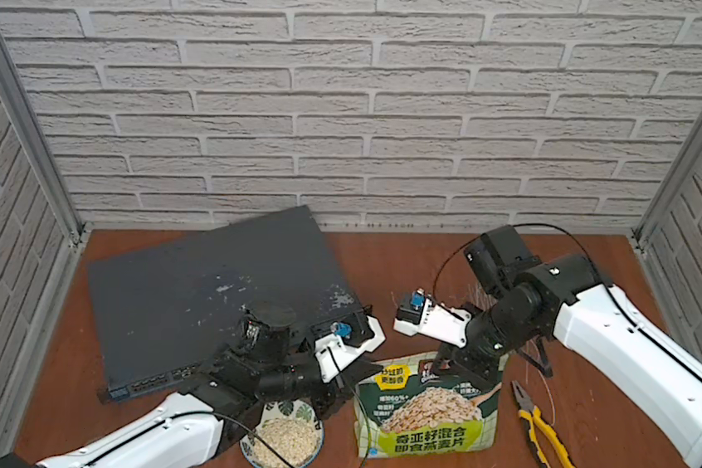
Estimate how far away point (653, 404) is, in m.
0.517
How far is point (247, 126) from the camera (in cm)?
108.4
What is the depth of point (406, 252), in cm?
120.5
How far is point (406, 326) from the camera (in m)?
0.741
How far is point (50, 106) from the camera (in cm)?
104.7
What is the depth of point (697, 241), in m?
1.109
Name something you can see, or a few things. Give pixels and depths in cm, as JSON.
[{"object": "yellow black pliers", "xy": [532, 417], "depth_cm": 95.4}]
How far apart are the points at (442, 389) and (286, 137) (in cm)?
54.9
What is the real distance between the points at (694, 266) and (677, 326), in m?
0.118
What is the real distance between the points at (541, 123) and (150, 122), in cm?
70.2
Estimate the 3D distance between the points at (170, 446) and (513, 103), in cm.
82.6
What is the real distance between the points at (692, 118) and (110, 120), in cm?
103.4
